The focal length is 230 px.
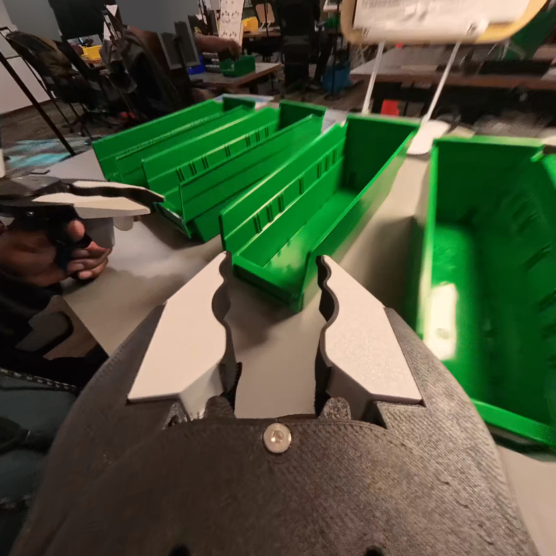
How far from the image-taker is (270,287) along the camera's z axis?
0.797 feet

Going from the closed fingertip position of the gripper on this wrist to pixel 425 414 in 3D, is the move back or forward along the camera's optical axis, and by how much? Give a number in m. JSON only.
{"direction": "back", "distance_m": 0.094}

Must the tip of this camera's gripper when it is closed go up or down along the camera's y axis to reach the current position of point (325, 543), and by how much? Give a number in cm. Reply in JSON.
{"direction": "down", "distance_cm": 5.8}

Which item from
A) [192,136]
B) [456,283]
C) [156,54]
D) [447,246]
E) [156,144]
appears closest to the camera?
[456,283]

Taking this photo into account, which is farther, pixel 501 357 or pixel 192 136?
pixel 192 136

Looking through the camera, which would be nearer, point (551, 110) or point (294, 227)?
point (294, 227)

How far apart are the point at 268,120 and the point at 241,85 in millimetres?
2255

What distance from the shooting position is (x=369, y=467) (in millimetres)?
47

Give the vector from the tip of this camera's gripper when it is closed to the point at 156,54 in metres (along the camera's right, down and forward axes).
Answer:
(-0.901, -1.646, 1.577)

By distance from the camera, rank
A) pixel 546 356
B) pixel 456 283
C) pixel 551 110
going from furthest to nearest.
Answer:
pixel 551 110, pixel 456 283, pixel 546 356

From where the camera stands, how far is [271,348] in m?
0.242

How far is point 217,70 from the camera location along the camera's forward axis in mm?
2330

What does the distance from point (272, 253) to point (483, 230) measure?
274 mm

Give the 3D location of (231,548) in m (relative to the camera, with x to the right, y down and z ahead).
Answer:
(-0.007, 0.043, 0.037)

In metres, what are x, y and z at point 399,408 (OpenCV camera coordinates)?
(0.032, 0.034, 0.061)

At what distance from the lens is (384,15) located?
0.452 m

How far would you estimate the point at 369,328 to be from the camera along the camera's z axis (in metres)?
0.084

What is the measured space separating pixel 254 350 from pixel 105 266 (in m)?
0.268

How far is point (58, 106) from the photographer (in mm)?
3750

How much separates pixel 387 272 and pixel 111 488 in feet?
0.983

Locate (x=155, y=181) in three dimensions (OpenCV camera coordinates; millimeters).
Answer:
(-178, -140, 340)

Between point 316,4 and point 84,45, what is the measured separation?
12.101 ft

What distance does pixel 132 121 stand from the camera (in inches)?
123.57

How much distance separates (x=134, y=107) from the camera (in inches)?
81.28

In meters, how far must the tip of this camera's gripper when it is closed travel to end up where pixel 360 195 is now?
0.122

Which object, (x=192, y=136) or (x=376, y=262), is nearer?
(x=376, y=262)

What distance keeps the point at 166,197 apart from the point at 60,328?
0.286 meters
